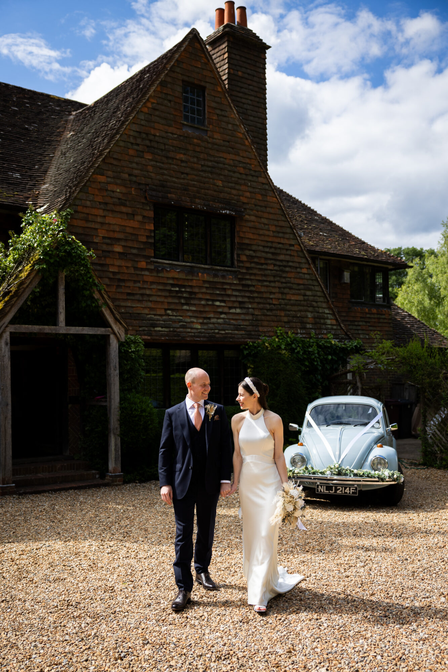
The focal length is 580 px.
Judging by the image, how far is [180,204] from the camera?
12.9 meters

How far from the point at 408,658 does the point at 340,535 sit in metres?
3.08

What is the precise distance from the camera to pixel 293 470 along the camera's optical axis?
8.44 meters

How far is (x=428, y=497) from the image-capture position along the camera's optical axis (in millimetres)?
9078

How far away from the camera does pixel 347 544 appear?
6316 mm

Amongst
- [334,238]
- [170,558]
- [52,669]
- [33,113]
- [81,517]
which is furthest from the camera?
[334,238]

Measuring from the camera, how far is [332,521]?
7434 millimetres

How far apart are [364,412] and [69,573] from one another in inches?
220

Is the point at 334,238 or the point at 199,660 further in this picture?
the point at 334,238

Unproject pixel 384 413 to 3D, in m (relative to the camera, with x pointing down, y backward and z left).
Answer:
(1.27, -9.57, -2.64)

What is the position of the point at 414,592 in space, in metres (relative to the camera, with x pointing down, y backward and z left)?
(2.11, -4.79, -1.56)

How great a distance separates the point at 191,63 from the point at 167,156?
2450 millimetres

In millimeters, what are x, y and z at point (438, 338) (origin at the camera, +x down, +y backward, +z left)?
(88, -23391, -8580)

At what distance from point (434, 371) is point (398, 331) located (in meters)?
9.07

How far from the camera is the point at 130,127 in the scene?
40.3 feet

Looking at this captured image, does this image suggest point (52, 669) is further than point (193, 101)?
No

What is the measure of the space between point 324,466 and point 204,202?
23.7 feet

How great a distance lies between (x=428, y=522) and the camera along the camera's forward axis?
24.2 feet

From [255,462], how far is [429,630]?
1.70m

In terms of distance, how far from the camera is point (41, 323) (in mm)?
10734

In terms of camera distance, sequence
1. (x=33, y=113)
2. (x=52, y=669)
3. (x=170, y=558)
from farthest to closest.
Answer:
(x=33, y=113) > (x=170, y=558) > (x=52, y=669)

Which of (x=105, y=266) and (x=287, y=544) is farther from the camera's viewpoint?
(x=105, y=266)

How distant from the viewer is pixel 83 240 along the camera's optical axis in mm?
11352
